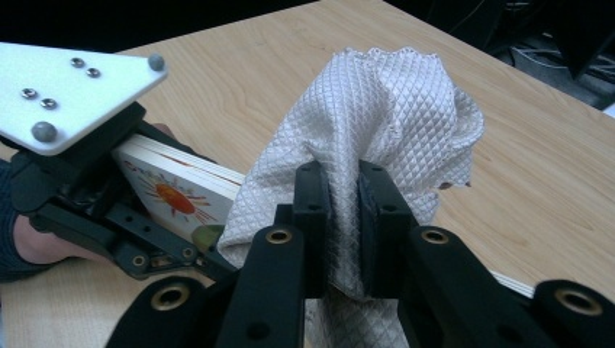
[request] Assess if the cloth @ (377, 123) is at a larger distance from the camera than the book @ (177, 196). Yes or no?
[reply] no
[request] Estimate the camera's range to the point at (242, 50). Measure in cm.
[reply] 44cm
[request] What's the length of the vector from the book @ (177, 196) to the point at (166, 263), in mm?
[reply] 38mm
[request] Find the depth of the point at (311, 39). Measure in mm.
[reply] 469mm
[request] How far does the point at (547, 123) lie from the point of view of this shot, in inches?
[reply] 14in
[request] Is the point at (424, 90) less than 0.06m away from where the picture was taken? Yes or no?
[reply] no
